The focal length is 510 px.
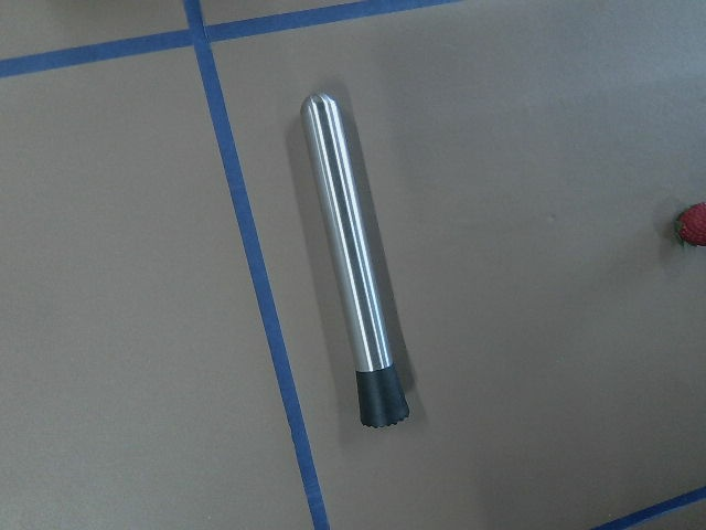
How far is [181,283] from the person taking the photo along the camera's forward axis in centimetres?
31.7

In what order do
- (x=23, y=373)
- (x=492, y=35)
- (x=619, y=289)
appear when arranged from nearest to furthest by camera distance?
1. (x=23, y=373)
2. (x=492, y=35)
3. (x=619, y=289)

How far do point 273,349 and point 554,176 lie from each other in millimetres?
226

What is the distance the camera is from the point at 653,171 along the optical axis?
37.2cm

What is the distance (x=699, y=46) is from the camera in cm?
37.4

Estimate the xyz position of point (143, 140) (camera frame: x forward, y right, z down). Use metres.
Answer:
(0.308, -0.126, -0.076)

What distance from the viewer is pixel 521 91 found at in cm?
35.0

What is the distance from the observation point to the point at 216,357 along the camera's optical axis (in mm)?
323

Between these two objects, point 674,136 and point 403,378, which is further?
point 674,136

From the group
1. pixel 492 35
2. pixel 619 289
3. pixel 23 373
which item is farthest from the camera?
pixel 619 289

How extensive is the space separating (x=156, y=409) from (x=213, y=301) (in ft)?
0.246

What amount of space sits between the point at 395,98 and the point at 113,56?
173 mm

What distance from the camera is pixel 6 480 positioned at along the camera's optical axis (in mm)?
304

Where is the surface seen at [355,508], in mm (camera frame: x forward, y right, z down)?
(345, 1, 162)

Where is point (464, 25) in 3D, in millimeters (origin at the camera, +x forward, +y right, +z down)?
(341, 74, -161)

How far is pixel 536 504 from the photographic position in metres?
0.370

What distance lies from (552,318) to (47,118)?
34.8 centimetres

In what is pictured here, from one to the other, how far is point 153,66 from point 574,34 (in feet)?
0.918

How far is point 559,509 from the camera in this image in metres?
0.373

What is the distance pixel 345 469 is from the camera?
1.123 ft

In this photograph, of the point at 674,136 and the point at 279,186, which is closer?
the point at 279,186

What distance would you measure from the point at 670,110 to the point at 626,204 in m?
0.077
